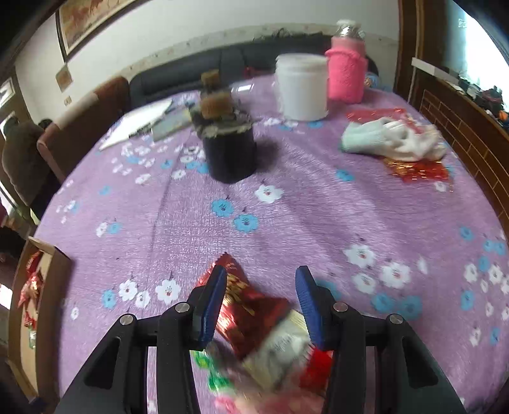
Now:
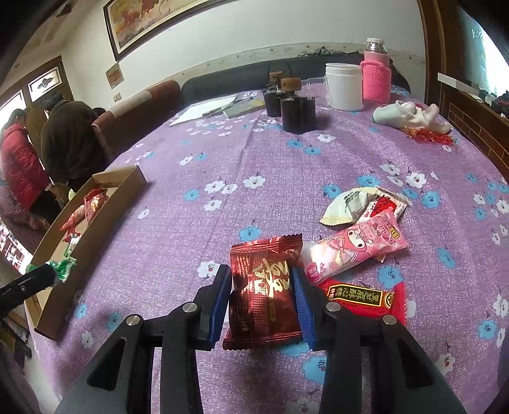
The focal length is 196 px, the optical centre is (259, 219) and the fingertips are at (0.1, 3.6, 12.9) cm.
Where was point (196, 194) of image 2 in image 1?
[112, 300]
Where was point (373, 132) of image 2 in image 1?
[342, 182]
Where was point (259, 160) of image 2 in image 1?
[173, 245]
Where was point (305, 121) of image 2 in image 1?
[237, 164]
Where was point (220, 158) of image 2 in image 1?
[132, 234]
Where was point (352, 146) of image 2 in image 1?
[307, 210]
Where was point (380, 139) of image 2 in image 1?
[352, 195]
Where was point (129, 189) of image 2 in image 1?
[56, 279]
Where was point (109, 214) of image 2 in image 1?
[47, 313]
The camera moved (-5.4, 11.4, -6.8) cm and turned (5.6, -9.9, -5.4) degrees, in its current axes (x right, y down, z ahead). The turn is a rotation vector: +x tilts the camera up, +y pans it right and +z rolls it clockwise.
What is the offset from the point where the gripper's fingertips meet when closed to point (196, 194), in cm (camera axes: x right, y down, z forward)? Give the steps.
Same point in image 1: (112, 300)
Lens distortion: too large to triangulate
Depth ~ 22.9 cm
Right of the camera ~ -7.7 cm
Down from the camera ~ -3.0 cm
From the fingertips = (right, down, depth) - fingertips = (-7.7, -3.0, 22.9) - (0.1, 3.6, 12.9) = (-7.8, -6.6, 10.0) cm
Between the fingers? no
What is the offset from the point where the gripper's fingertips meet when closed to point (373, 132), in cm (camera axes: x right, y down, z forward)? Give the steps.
Same point in image 1: (342, 182)
Lens distortion: too large to triangulate
Depth ~ 24.1 cm
Right of the camera ~ 17.2 cm
Down from the camera ~ -13.1 cm
From the fingertips = (right, down, depth) - fingertips = (17.2, -13.1, 24.1) - (0.1, 3.6, 12.9) = (17.1, -16.7, 11.2) cm
Between the fingers? no
